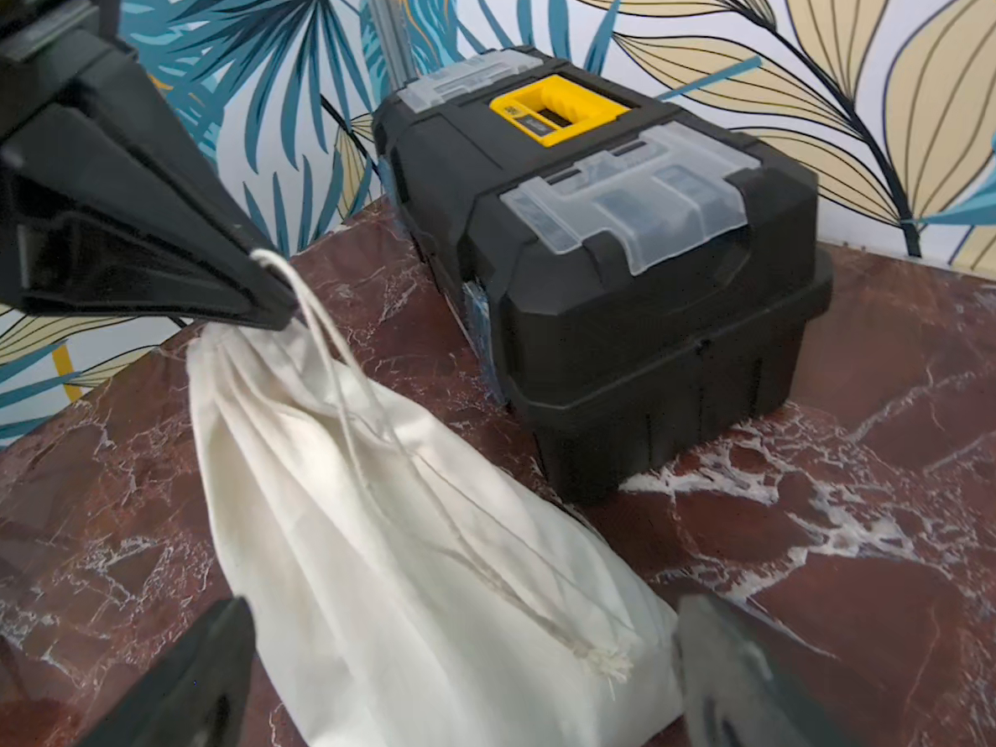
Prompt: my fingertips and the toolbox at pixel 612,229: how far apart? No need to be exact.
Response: 24 cm

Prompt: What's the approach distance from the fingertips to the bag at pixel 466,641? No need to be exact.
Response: 7 cm

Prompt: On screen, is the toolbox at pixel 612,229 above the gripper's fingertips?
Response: yes

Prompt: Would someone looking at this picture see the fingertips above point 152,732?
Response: yes

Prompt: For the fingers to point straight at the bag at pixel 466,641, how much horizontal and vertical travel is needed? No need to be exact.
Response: 0 cm right, 10 cm down

